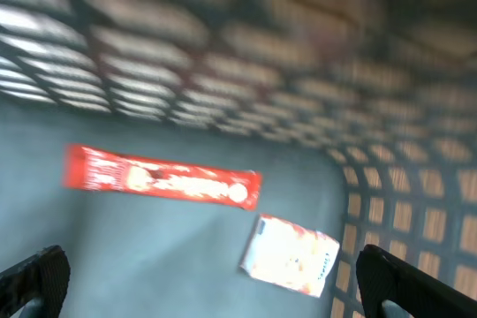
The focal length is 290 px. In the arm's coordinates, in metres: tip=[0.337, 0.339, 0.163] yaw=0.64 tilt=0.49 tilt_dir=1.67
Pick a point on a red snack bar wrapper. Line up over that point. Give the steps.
Red snack bar wrapper: at (102, 170)
Going straight down, the gripper lands at: (167, 193)
Offset right in the picture ≈ -0.050 m
Offset up in the picture ≈ 0.018 m
Picture right, in the arm's axes = (cos(yaw), sin(yaw)) = (cos(0.64), sin(0.64)) = (0.802, 0.597)
Picture up, in the arm's axes = (-sin(yaw), cos(yaw)) = (-0.597, 0.802)
Move = offset right × picture right + offset up × picture up = -0.050 × (0.802, 0.597) + 0.018 × (-0.597, 0.802) = (-0.051, -0.015) m
Target = tip + move = (0.337, 0.339) + (-0.051, -0.015) = (0.286, 0.324) m
Distance to move = √((-0.051)² + (-0.015)²) = 0.053 m
Already lined up (within 0.02 m)? 0.053 ≥ 0.02, so no
